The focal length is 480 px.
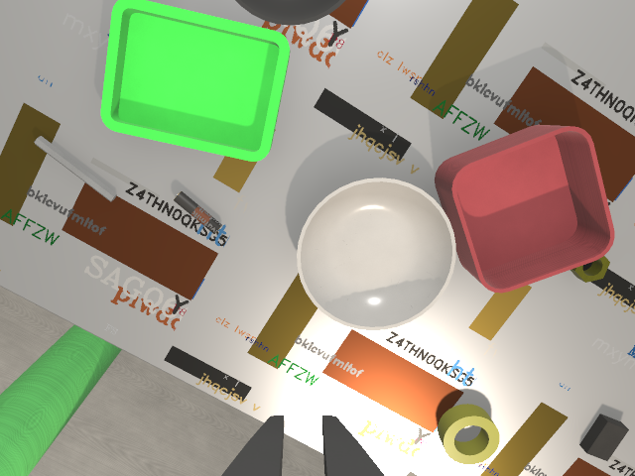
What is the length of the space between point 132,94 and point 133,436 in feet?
1.99

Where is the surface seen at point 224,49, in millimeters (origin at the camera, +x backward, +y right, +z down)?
(-370, -72, -147)

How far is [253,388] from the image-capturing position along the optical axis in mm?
449

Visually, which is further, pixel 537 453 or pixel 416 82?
pixel 537 453

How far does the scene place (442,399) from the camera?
1.505 ft

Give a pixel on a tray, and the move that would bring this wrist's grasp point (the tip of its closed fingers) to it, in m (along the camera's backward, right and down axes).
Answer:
(193,79), offset (-0.240, -0.093, -0.176)

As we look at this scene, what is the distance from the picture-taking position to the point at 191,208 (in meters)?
0.39

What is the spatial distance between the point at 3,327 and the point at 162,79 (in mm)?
671

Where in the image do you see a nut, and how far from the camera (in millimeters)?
[592, 271], 425 millimeters

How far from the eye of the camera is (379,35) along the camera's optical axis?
0.38 meters

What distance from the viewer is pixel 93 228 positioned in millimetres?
404

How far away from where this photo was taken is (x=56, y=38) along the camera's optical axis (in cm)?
36.5

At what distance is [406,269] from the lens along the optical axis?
0.42 metres

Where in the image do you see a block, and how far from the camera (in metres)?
(603, 437), 0.461 metres

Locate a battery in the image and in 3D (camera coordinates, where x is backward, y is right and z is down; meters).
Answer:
[197, 212], at (-0.394, -0.099, -0.021)

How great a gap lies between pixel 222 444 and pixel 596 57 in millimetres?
813

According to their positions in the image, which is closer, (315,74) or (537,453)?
(315,74)

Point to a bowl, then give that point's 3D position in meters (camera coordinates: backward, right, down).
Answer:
(376, 254), at (-0.416, 0.050, 0.014)

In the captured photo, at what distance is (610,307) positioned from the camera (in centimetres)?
44.1

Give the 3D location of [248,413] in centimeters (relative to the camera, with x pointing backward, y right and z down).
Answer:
(-45.5, -6.6, 16.6)

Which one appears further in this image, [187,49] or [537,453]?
[537,453]

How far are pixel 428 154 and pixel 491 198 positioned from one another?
66 mm
